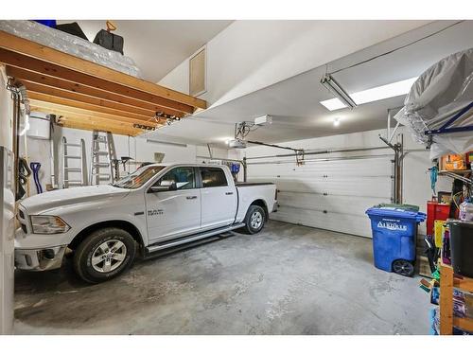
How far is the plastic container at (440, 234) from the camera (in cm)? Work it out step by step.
Edge pixels: (440, 220), (436, 247)
Physical span ≈ 34.1 cm
Apparent span = √((440 − 436)² + (247 − 220)²) = 27 px
Focal length ≈ 190 px
Depth = focal length × physical span / apparent span = 190 × 34.1 / 27 = 240.0 cm
